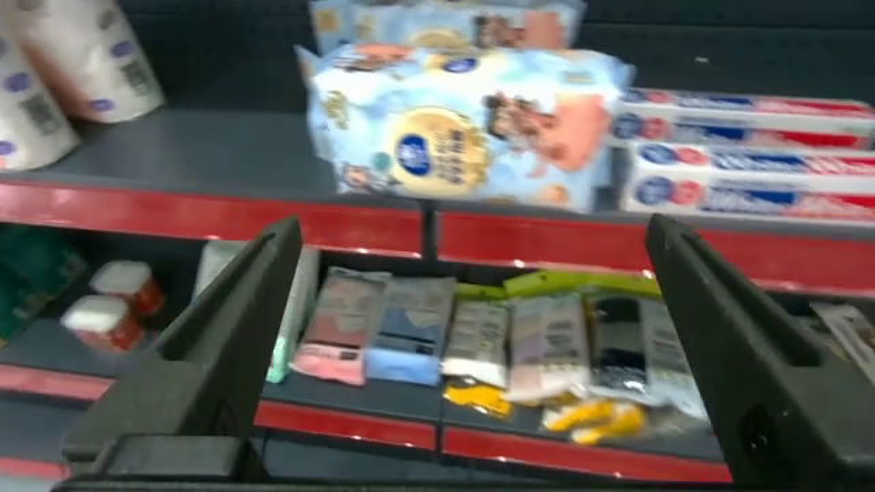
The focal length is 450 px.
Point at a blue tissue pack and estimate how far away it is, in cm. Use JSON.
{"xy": [402, 354], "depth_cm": 71.1}
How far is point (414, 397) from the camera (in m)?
0.705
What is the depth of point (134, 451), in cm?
6.3
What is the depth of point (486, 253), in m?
0.370
